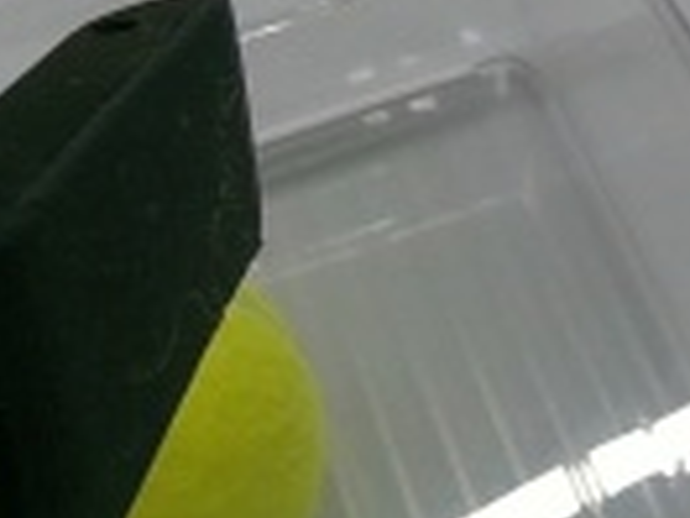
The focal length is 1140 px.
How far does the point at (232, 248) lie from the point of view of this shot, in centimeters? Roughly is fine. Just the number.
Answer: 10
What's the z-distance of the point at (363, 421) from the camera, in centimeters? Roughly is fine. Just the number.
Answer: 23
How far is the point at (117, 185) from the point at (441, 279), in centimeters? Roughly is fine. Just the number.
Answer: 16
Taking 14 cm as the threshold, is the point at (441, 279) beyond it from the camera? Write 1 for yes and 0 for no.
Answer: 1
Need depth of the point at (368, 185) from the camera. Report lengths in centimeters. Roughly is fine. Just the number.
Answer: 25
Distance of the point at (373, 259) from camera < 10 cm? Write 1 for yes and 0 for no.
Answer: 0
